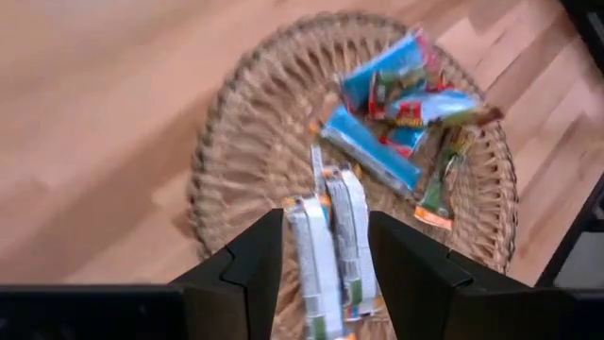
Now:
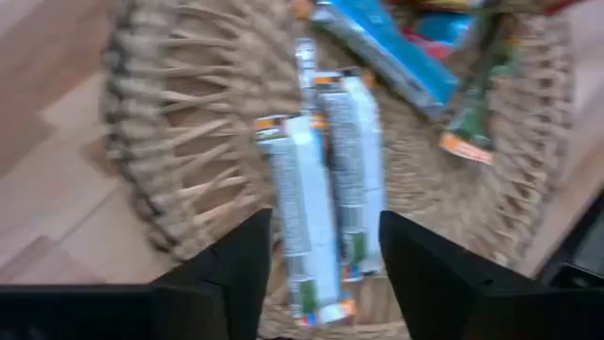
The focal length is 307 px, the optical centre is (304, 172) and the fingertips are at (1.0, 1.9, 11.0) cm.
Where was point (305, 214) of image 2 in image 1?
[316, 264]
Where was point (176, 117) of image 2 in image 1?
[232, 199]
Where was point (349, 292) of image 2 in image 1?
[351, 329]
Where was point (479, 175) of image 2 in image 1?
[447, 238]
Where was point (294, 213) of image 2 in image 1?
[309, 264]
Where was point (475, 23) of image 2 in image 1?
[429, 133]
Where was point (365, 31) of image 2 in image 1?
[354, 141]
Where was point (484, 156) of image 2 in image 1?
[447, 223]
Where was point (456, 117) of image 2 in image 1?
[424, 195]
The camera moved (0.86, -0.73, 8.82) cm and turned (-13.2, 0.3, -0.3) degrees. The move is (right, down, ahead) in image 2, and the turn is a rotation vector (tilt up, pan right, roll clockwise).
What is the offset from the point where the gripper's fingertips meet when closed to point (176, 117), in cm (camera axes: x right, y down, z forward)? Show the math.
Same point in image 1: (232, 199)
Lens distortion: small
Corrected for the turn = (232, 199) rotated by (13.2, -0.3, 0.3) degrees = (230, 128)
Disparity in x = 230 − 176 = 54 px
Pixels from centre = 230 − 304 = -74 px
Depth = (focal length × move right − pixels from centre × move ahead) ÷ disparity = (307 × 0.86 − (-74) × 8.82) ÷ 54 = (264.02 − (-652.68)) ÷ 54 = 916.7 ÷ 54 = 17.0 cm
Right of the camera = (x − centre x) × depth ÷ focal length = (176 − 304) × 17.0 ÷ 307 = -7.1 cm
Down from the camera = (y − centre y) × depth ÷ focal length = (117 − 172) × 17.0 ÷ 307 = -3.0 cm
From the fingertips = (right, down, depth) − fingertips = (-7.1, -3.0, 17.0) − (1.0, 1.9, 11.0) = (-8.1, -4.9, 6.0) cm
If I closed now, would that point be between the fingertips? no
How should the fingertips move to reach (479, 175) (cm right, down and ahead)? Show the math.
Same point in image 1: (447, 238)
Lens distortion: small
Corrected for the turn = (447, 238) rotated by (13.2, -0.3, 0.3) degrees = (442, 167)
Disparity in x = 442 − 479 = -37 px
Pixels from centre = 442 − 304 = 138 px
Depth = (focal length × move right − pixels from centre × move ahead) ÷ disparity = (307 × 0.86 − 138 × 8.82) ÷ (-37) = (264.02 − 1217.16) ÷ (-37) = -953.14 ÷ (-37) = 25.8 cm
Right of the camera ≈ 14.9 cm
Down from the camera ≈ 0.2 cm
From the fingertips = (right, down, depth) − fingertips = (14.9, 0.2, 25.8) − (1.0, 1.9, 11.0) = (13.9, -1.7, 14.8) cm
If I closed now, would that point be between the fingertips? no
